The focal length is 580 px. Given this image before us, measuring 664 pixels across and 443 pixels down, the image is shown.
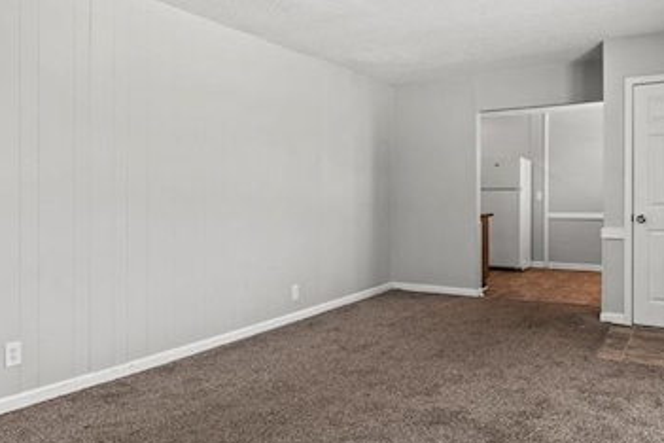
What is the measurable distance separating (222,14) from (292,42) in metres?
0.89

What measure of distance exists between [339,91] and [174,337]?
9.81 ft

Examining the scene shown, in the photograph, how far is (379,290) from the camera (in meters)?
6.51

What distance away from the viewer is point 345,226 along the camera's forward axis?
595cm

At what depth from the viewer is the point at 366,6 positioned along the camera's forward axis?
402 cm

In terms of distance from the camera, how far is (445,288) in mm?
6484

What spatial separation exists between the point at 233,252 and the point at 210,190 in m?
0.53

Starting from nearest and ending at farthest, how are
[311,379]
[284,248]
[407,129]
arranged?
[311,379], [284,248], [407,129]

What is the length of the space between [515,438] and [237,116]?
9.97 ft

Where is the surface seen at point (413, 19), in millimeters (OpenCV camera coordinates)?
(612, -1511, 4298)

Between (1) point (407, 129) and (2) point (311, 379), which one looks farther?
(1) point (407, 129)

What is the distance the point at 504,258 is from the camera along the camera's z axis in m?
9.01

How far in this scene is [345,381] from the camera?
137 inches

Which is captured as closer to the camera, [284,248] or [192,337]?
[192,337]

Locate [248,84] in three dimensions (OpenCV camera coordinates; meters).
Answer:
(-0.67, -1.11, 4.65)

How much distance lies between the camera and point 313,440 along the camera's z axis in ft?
8.62

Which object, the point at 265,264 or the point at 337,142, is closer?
the point at 265,264

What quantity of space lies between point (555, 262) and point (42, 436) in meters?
8.22

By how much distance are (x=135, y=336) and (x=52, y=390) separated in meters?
0.61

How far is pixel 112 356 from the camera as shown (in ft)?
11.9

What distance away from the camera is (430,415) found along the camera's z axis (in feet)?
9.53

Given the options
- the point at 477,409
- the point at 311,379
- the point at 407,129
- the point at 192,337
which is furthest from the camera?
the point at 407,129

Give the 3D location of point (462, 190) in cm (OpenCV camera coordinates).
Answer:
(145, -35, 639)
